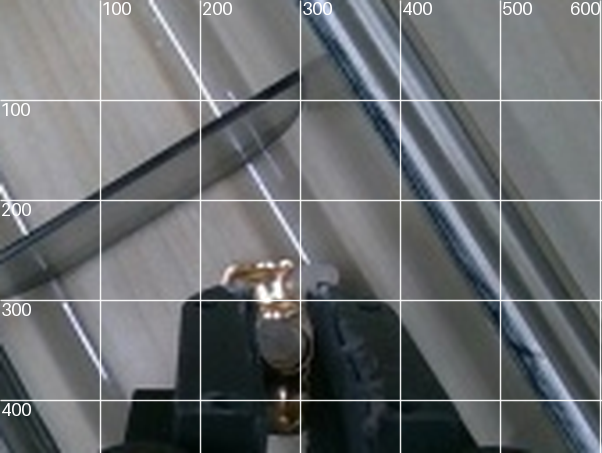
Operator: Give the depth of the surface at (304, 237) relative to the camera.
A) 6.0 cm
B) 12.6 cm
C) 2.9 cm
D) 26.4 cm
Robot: B) 12.6 cm
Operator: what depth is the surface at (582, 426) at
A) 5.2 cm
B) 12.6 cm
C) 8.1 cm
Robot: C) 8.1 cm
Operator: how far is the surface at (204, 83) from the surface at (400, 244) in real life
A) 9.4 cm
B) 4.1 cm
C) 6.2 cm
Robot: B) 4.1 cm
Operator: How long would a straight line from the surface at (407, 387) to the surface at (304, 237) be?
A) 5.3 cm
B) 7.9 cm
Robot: A) 5.3 cm
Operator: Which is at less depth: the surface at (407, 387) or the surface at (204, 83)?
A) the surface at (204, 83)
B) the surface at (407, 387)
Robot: B) the surface at (407, 387)
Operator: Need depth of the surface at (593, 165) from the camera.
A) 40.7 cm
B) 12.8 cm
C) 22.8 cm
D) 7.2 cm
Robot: B) 12.8 cm
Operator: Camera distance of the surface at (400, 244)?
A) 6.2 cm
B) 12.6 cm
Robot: B) 12.6 cm
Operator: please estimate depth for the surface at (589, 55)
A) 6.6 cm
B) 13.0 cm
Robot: B) 13.0 cm
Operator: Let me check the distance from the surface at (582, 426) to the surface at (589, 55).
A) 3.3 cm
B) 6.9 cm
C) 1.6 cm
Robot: B) 6.9 cm
